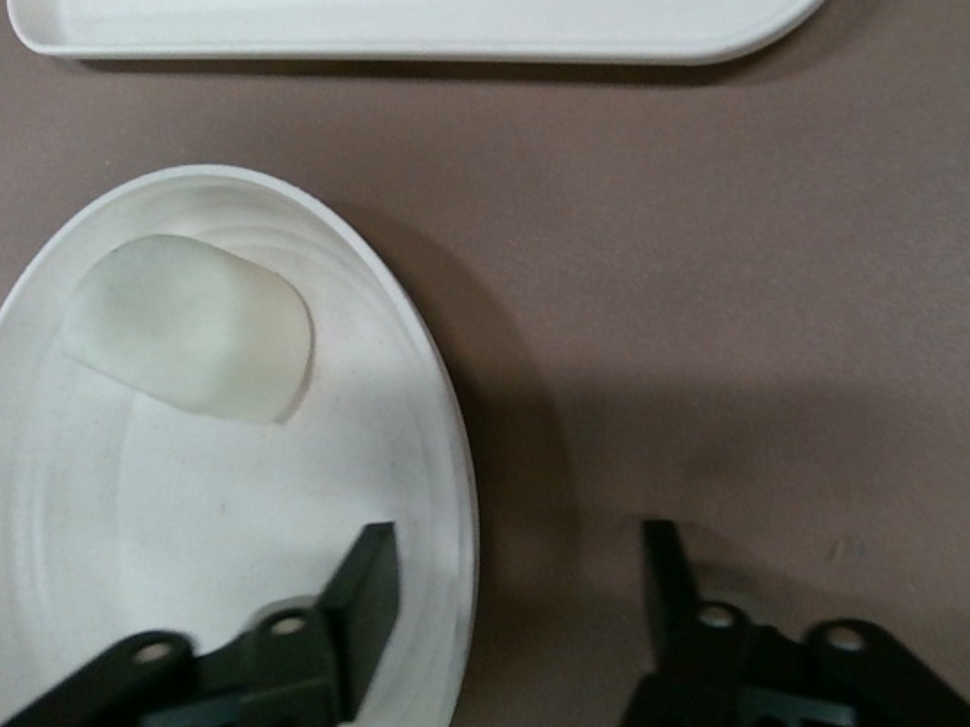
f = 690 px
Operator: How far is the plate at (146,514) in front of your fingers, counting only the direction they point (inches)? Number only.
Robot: 1.6
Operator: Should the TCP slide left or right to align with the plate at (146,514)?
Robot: left
